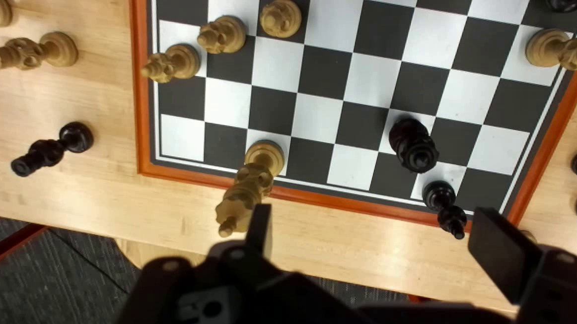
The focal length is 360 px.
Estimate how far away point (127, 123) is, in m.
0.360
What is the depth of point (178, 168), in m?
0.356
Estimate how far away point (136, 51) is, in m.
0.319
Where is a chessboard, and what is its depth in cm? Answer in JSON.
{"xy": [370, 76], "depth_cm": 30.3}
